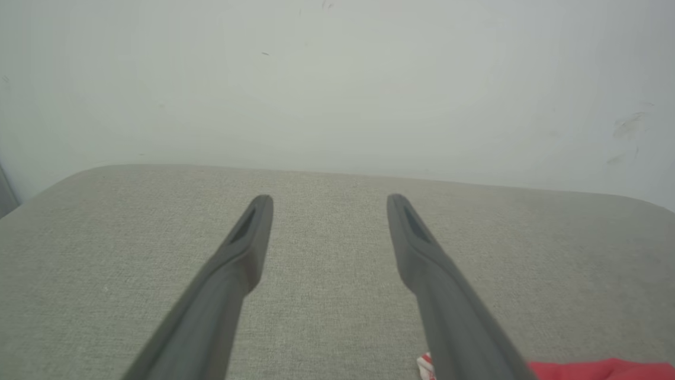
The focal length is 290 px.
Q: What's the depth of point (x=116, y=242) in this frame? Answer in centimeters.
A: I'd say 30.4 centimeters.
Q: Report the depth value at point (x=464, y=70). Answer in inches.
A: The camera is 22.7 inches from point (x=464, y=70).
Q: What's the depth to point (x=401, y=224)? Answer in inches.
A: Somewhere near 3.4 inches.
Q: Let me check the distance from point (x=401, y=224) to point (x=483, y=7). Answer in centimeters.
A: roughly 61.2 centimeters
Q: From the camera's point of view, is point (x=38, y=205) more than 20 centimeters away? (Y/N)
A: Y
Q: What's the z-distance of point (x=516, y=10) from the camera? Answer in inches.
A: Somewhere near 20.7 inches.
